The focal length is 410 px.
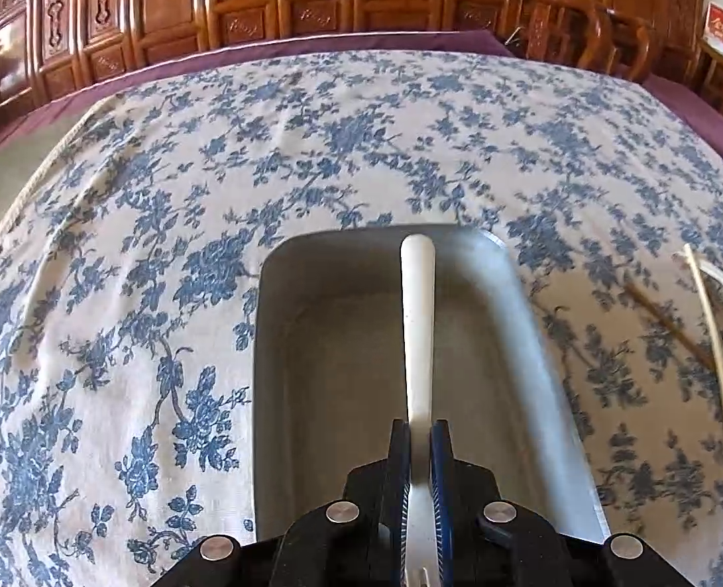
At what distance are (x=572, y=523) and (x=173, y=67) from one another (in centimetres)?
128.8

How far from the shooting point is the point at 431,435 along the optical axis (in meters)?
0.110

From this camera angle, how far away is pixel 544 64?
570 millimetres

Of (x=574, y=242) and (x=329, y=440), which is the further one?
(x=574, y=242)

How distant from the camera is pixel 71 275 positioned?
27.5 cm

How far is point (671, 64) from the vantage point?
1.012 m

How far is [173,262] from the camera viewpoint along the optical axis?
275mm

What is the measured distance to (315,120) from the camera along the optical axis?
400 mm

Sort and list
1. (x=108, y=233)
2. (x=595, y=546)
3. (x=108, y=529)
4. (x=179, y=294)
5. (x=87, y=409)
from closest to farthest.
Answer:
1. (x=595, y=546)
2. (x=108, y=529)
3. (x=87, y=409)
4. (x=179, y=294)
5. (x=108, y=233)

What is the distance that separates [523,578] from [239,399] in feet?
0.586

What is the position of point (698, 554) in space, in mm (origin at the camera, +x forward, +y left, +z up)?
(127, -177, -139)

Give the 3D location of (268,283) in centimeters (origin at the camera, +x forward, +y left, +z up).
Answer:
(18.9, 4.4, 0.5)

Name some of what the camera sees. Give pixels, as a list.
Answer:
- white plastic fork [419,332]

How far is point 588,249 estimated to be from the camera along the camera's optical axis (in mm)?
273

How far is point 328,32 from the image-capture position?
1.049m

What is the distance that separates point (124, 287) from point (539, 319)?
284 millimetres

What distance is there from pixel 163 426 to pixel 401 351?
0.139m

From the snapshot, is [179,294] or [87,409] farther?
[179,294]
